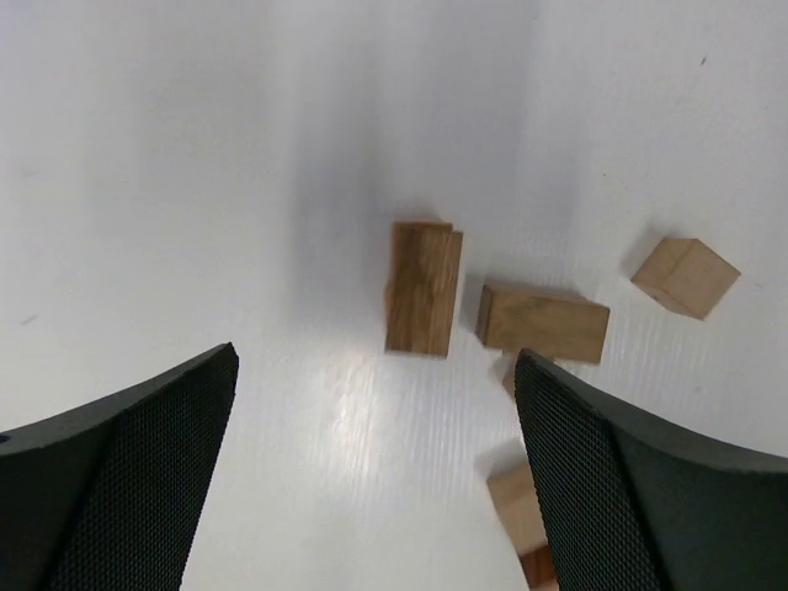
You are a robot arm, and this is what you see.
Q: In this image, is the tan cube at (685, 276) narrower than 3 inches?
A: Yep
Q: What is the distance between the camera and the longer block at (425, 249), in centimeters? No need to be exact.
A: 22 centimeters
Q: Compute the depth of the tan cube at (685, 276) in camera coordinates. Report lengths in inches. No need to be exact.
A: 9 inches
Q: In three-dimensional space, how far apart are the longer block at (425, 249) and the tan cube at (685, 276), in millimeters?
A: 129 millimeters
